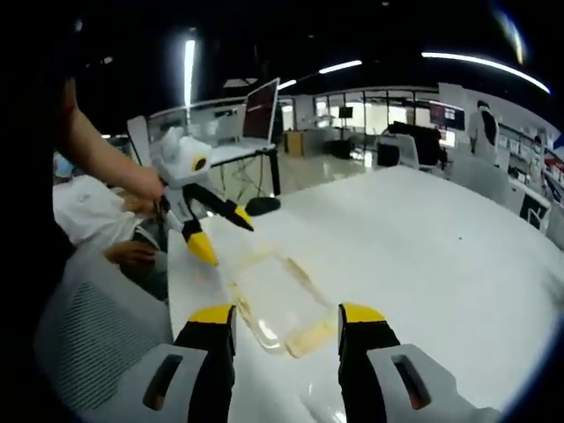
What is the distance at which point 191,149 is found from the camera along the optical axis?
0.23 metres

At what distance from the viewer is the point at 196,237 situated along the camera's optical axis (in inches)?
9.08

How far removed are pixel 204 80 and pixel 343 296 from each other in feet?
17.76

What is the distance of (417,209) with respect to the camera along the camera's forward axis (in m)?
0.46

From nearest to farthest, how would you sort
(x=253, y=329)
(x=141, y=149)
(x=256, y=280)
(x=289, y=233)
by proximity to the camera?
(x=253, y=329) < (x=256, y=280) < (x=289, y=233) < (x=141, y=149)

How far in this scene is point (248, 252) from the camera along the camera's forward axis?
35.6 cm

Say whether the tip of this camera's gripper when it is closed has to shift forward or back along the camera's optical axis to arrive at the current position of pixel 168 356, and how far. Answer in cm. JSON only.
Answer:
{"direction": "back", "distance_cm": 8.2}

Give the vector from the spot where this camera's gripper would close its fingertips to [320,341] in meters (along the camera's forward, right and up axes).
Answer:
(0.061, 0.032, -0.097)

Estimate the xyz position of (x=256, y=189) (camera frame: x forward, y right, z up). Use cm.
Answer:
(101.6, -15.6, 15.0)

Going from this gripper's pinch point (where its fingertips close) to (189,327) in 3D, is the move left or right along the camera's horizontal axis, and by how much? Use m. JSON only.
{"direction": "left", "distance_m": 0.060}

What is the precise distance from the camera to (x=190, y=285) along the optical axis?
27.8 cm

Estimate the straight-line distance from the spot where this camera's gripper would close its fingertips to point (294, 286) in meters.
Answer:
0.15

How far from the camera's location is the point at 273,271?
0.30m

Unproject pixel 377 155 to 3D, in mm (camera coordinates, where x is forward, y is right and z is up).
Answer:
(3846, 2178, 1449)

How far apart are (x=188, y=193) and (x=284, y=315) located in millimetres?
240

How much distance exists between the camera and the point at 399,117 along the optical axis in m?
4.09

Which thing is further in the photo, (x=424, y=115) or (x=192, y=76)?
(x=424, y=115)

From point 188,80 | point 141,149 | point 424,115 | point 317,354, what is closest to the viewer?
point 317,354

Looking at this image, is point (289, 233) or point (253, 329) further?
point (289, 233)

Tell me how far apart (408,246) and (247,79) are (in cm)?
552.1

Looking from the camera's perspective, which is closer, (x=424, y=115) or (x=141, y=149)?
(x=424, y=115)

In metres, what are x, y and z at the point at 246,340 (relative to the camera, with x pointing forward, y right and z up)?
(0.195, -0.049, -0.156)

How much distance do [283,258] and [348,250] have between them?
0.409ft

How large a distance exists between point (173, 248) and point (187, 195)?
0.581 feet

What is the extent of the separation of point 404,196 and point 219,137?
5.50 meters

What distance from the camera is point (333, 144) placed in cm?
484.0

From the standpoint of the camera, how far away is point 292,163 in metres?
4.47
